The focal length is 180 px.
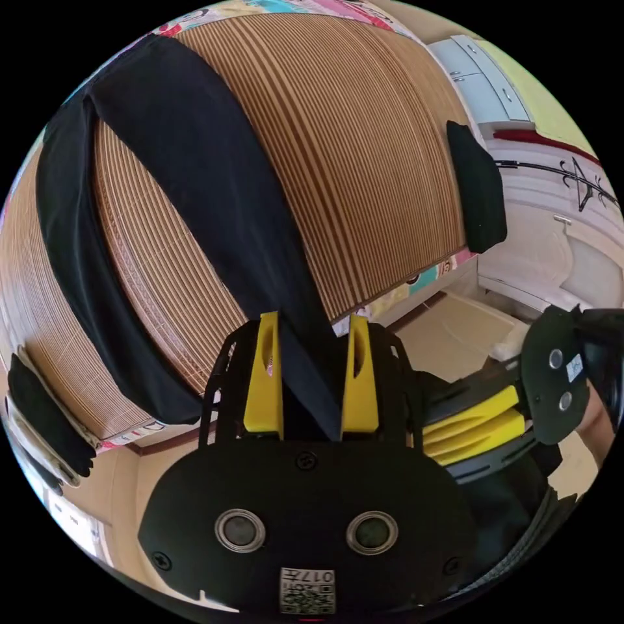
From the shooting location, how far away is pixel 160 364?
29.5 cm

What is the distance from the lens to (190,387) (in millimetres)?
343

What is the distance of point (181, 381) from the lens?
327mm

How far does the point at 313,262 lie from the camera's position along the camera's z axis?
34.1cm

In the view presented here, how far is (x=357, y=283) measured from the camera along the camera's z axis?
39.2 centimetres

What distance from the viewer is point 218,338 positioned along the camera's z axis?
0.34 meters

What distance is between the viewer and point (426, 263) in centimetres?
44.4
